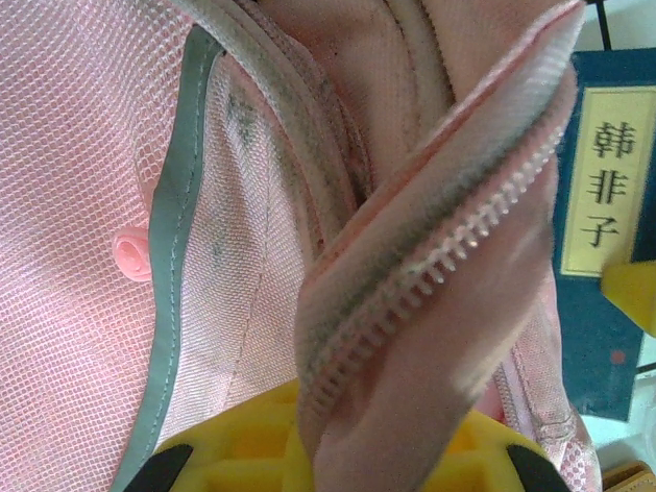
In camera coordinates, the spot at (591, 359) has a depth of 211mm.
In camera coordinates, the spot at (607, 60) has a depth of 189mm.
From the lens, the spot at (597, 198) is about 199mm away.
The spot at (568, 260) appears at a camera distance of 206mm.
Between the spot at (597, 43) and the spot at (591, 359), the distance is 161mm.
